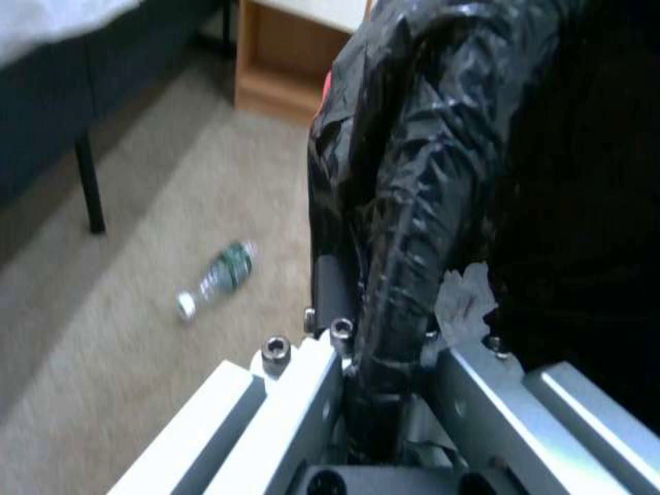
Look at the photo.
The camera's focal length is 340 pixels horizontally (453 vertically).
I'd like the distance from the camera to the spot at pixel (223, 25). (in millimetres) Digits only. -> 1234
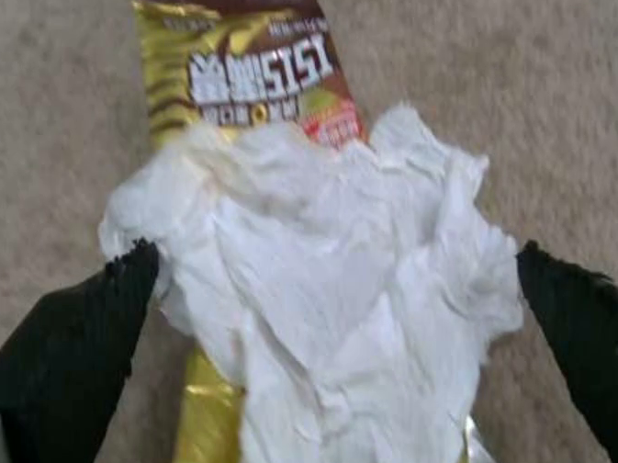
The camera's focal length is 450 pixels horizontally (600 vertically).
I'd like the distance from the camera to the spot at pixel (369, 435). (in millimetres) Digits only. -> 103
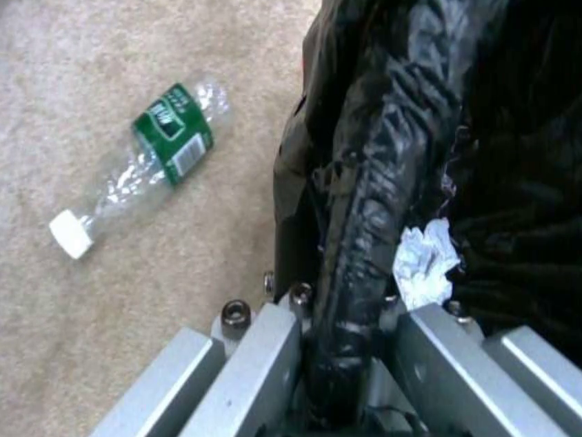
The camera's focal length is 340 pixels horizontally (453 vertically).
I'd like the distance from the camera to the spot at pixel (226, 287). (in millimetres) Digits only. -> 327
